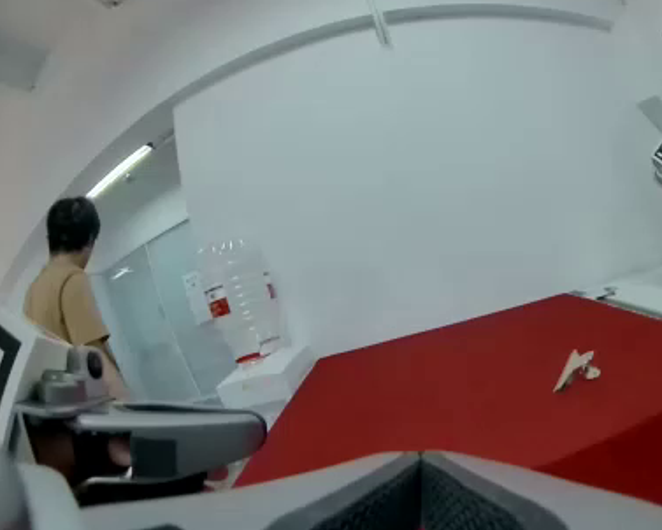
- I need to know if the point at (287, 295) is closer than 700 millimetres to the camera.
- No
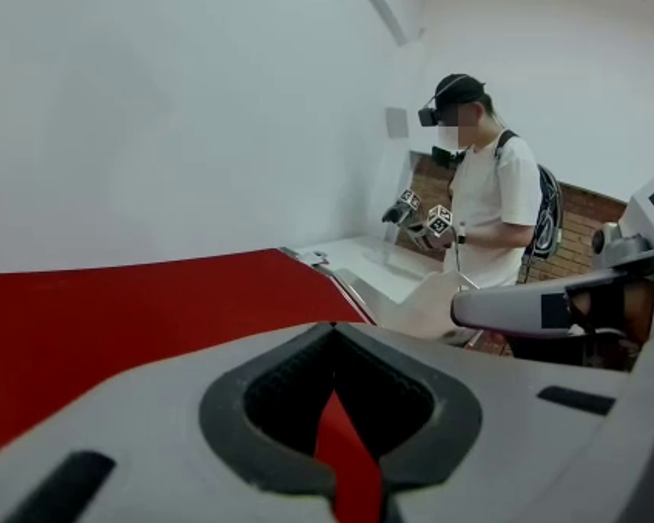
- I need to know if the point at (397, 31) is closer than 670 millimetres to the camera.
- No
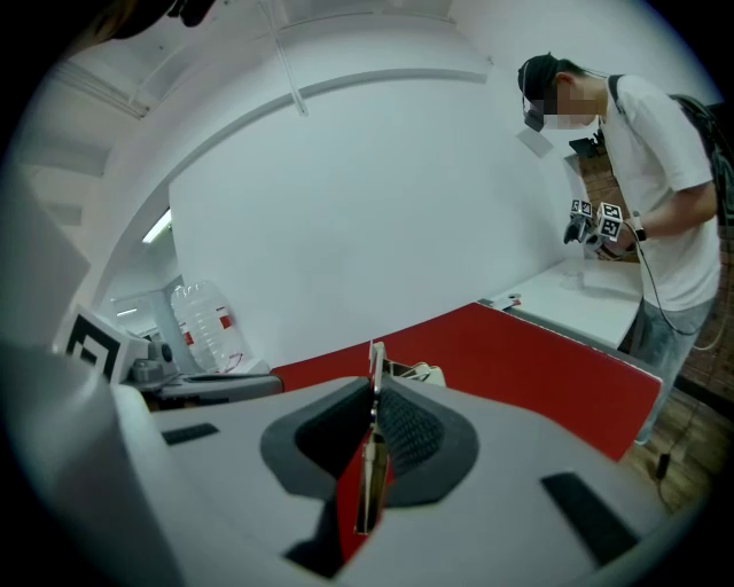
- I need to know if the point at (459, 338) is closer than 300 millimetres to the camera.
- No
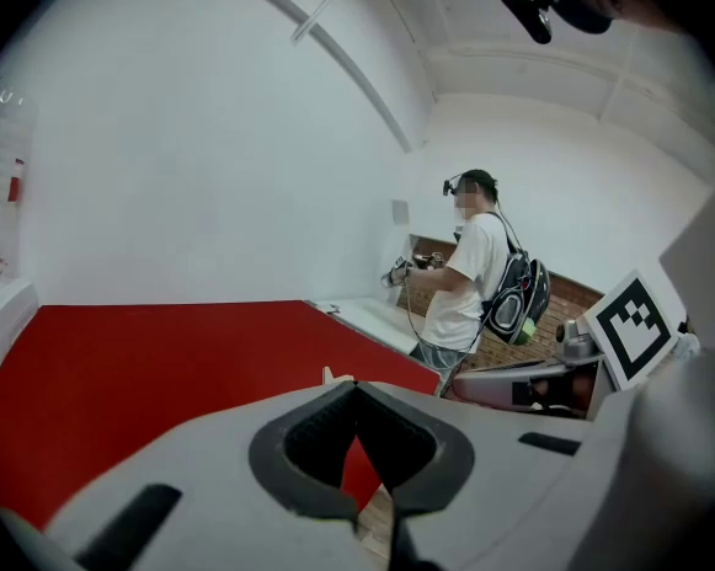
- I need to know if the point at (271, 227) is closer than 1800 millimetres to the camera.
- Yes
